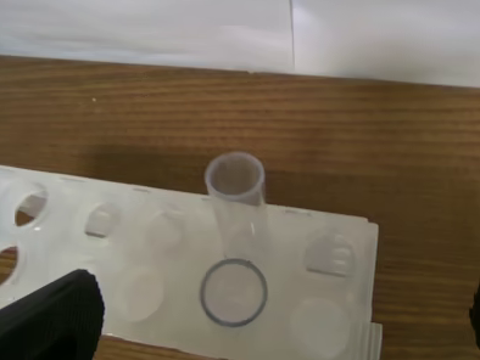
1. is it lined up with the test tube at (x=235, y=213) within 0.3 inches or not
A: No
B: Yes
A
